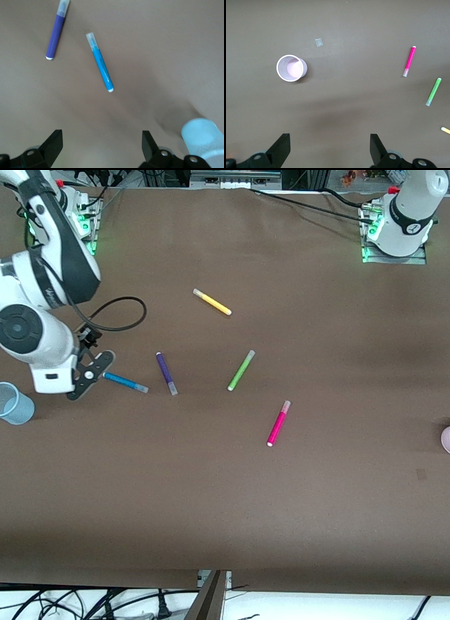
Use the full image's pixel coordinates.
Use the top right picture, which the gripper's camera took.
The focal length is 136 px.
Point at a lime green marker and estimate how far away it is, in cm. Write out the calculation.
Location: (433, 91)
Edge pixels: (427, 105), (439, 78)
Span in the image = sqrt((439 - 427)^2 + (105 - 78)^2) = 30 px
True span ≈ 13.2 cm
Distance = focal length * true span / span in the image = 136 * 13.2 / 30 = 59.8 cm
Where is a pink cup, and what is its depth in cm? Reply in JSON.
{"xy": [291, 68], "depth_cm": 53.7}
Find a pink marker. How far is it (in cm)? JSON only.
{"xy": [409, 61], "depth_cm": 56.1}
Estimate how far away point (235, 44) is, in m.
0.518
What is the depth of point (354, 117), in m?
0.590
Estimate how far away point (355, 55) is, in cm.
55.3
